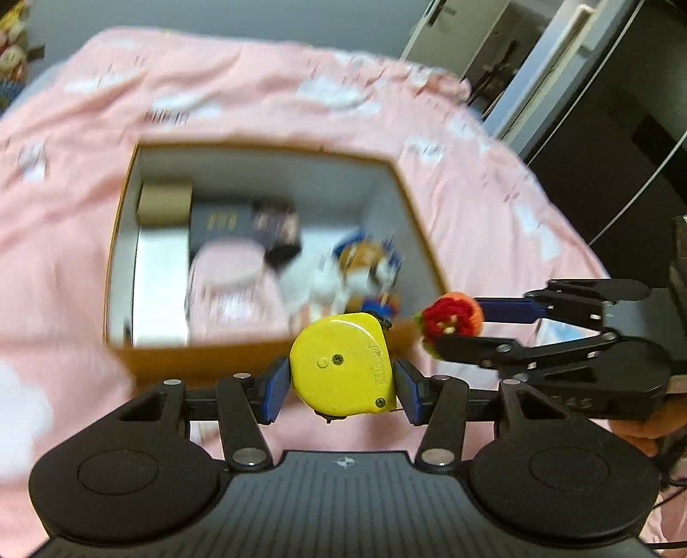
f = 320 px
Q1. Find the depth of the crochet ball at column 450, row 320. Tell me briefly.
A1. 20.3 cm, roughly.

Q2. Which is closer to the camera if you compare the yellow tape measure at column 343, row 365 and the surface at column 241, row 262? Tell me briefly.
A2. I'd say the yellow tape measure at column 343, row 365.

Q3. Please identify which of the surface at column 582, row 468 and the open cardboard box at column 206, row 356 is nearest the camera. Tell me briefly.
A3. Going with the surface at column 582, row 468.

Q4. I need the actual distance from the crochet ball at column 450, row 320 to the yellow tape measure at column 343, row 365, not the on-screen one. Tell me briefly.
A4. Straight line: 9.9 cm.

